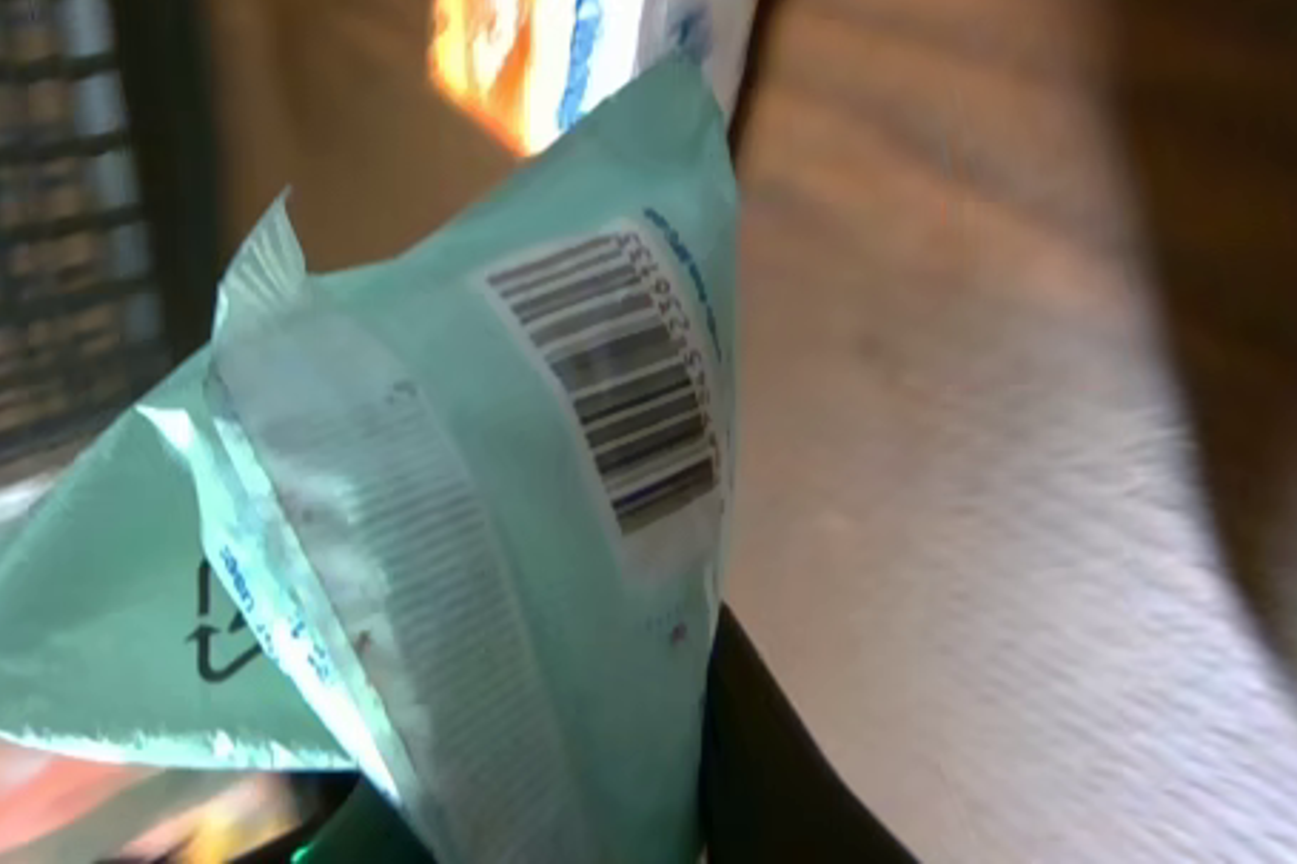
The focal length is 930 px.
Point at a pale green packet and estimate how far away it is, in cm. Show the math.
Location: (471, 392)
Opposite edges: (229, 461), (731, 461)
Size in the image = 731 - 229 = 502 px
Real size: about 3.9 cm
Depth = focal length * real size / size in the image = 930 * 3.9 / 502 = 7.2 cm
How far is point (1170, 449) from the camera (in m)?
0.115
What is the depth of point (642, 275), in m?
0.076
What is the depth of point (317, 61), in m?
0.321
